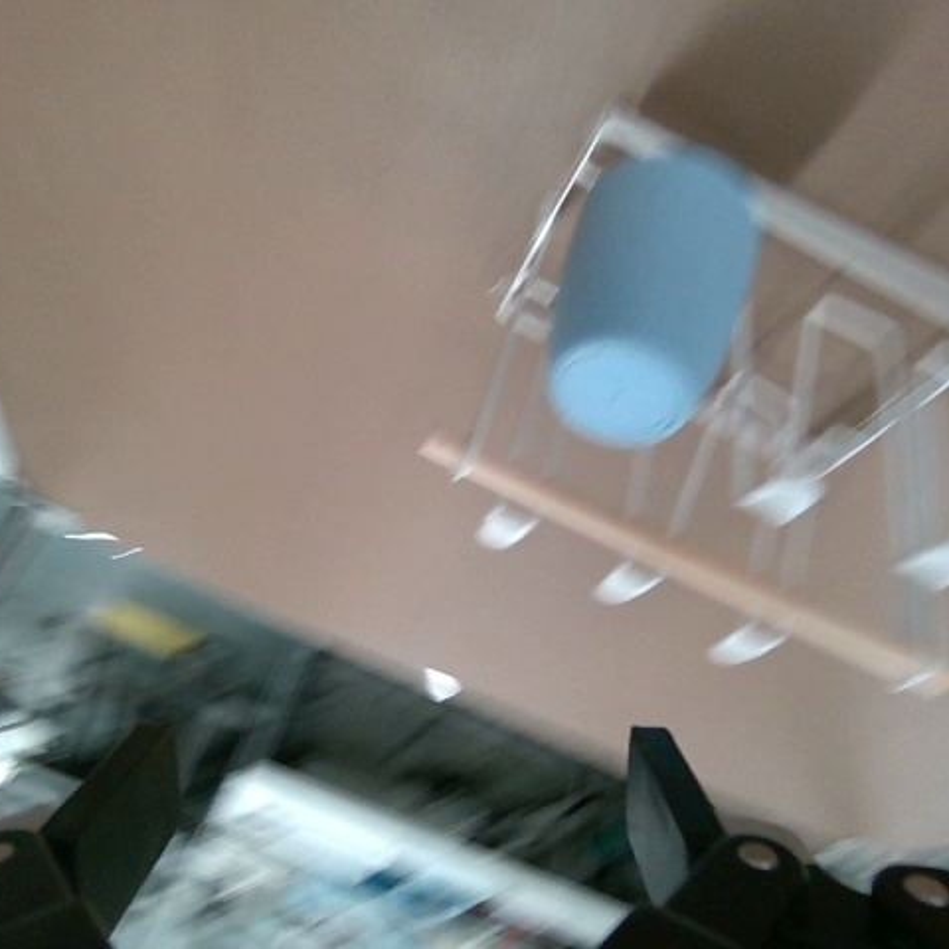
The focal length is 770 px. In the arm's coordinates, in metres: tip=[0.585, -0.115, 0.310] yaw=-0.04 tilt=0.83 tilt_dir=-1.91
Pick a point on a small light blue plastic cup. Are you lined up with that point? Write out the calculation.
Small light blue plastic cup: at (651, 303)
Where the gripper would land, going straight down: (585, 256)
Error right in the picture ≈ 0.028 m
Error up in the picture ≈ 0.004 m
Picture right, in the arm's axes = (cos(yaw), sin(yaw)) = (cos(-0.04), sin(-0.04)) = (0.999, -0.040)
Picture up, in the arm's axes = (-sin(yaw), cos(yaw)) = (0.040, 0.999)
Move = error right × picture right + error up × picture up = 0.028 × (0.999, -0.040) + 0.004 × (0.040, 0.999) = (0.028, 0.003) m
Target = tip + move = (0.585, -0.115) + (0.028, 0.003) = (0.613, -0.112) m
Length of the move = √(0.028² + 0.003²) = 0.028 m
Lined up (within 0.02 m)? 0.028 ≥ 0.02, so no
